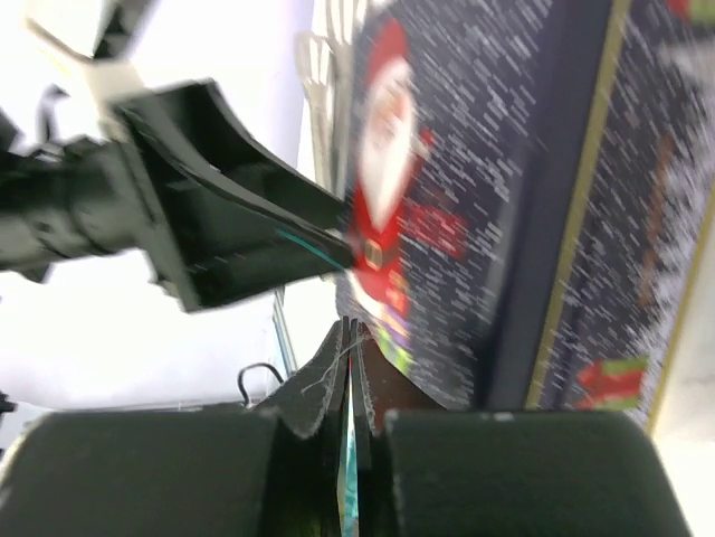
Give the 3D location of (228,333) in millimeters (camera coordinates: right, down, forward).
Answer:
(-249, 126, 856)

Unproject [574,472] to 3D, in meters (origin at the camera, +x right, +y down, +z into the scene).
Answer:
(0.015, 0.014, 0.030)

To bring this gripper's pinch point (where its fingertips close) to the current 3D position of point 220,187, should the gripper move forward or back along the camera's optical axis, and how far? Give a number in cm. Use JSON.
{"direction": "forward", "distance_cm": 4.6}

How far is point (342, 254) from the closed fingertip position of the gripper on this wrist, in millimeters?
78

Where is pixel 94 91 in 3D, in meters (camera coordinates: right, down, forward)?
(-0.114, -0.078, 0.189)

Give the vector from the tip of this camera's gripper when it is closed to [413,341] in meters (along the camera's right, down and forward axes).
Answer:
(0.023, 0.005, 0.008)

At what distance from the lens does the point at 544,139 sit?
0.106 meters

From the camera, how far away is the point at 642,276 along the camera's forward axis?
12.7cm

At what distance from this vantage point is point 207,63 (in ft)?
2.001

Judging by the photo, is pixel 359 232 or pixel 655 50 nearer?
pixel 655 50

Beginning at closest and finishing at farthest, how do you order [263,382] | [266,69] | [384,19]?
[384,19], [266,69], [263,382]

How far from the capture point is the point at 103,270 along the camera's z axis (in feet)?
2.336

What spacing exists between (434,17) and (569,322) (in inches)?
4.39

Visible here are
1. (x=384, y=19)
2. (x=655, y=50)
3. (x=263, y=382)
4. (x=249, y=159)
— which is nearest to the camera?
(x=655, y=50)

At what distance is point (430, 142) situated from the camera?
151mm

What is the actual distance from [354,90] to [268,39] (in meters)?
0.468

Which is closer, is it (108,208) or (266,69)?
(108,208)

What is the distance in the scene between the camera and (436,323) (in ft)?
0.471

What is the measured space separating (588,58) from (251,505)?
0.113 metres

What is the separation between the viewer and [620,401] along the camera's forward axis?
0.460 ft

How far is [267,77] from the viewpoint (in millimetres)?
643

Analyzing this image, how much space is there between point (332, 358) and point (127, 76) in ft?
0.624

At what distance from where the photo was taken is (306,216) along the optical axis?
0.273m

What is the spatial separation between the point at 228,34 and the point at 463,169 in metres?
0.592

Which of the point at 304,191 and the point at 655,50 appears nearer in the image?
the point at 655,50

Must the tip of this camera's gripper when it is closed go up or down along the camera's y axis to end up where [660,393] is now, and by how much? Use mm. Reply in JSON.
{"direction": "down", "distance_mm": 19}

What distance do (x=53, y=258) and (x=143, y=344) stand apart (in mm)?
624
